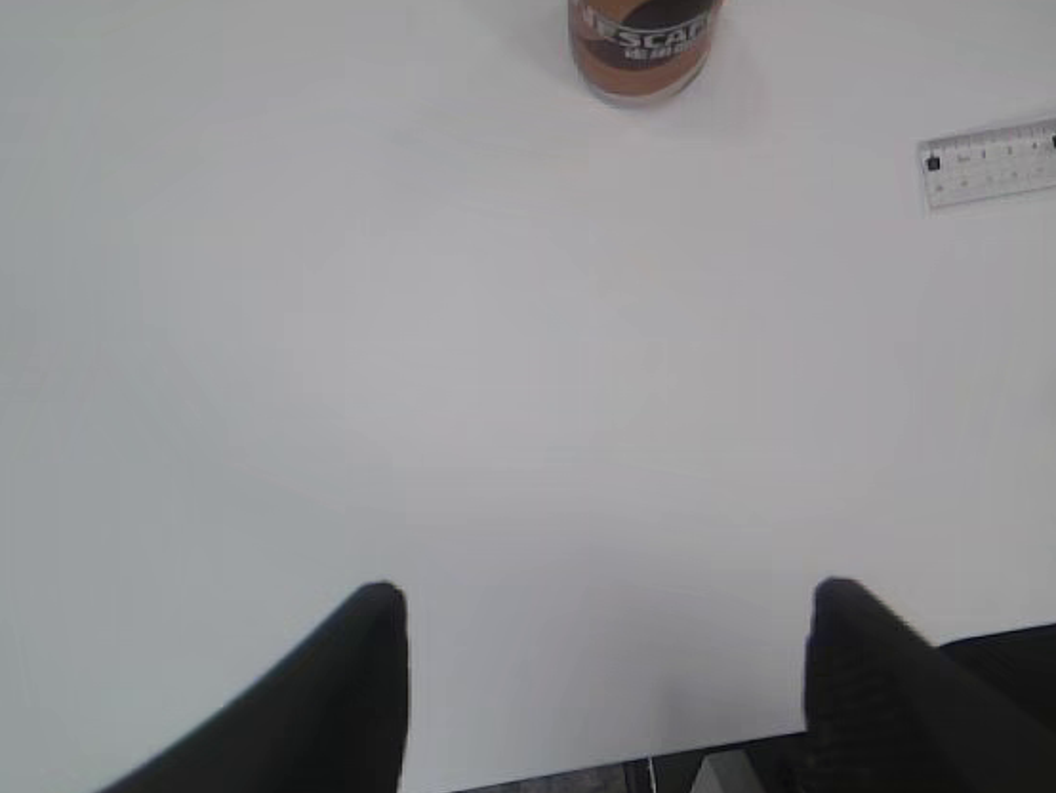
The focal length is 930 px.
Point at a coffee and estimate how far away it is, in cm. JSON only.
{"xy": [641, 33], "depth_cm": 32.5}
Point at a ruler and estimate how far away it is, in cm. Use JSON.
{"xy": [1047, 155], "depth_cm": 38.8}
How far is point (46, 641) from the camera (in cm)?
37.7
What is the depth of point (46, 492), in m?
0.38
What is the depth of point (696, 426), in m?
0.38
